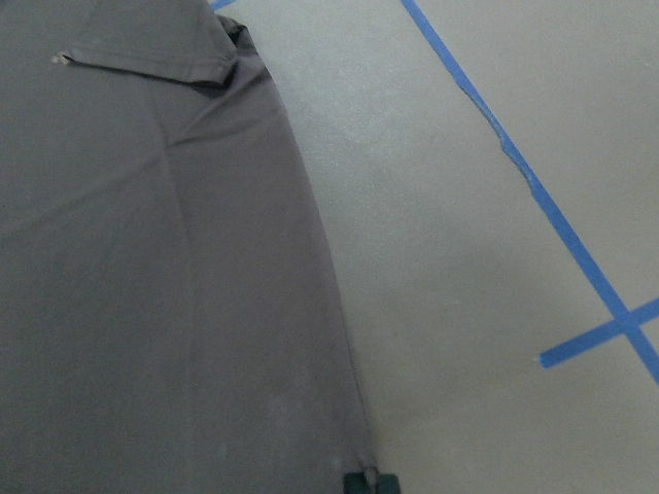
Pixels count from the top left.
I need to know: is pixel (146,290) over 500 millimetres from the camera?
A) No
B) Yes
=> A
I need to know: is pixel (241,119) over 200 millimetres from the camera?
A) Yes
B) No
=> A
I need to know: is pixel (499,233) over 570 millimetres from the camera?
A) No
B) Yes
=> A
